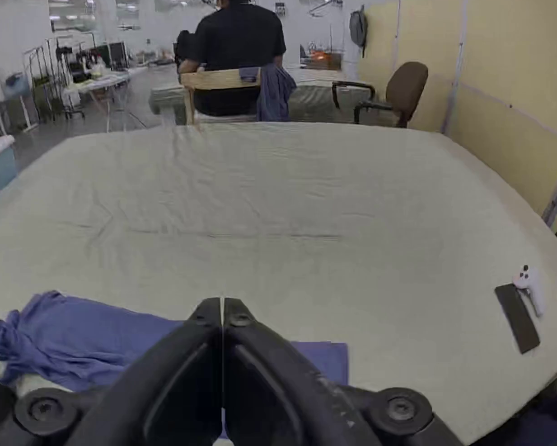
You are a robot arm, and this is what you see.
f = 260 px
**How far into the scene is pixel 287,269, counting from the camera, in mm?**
Approximately 468 mm.

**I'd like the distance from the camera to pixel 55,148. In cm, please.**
Approximately 87.3 cm.

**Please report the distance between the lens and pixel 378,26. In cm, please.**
Approximately 213.5 cm.

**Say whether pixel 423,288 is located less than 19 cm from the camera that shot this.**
No.

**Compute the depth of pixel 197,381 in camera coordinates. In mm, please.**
Approximately 73 mm.

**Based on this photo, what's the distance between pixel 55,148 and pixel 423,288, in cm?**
Approximately 149.3 cm.

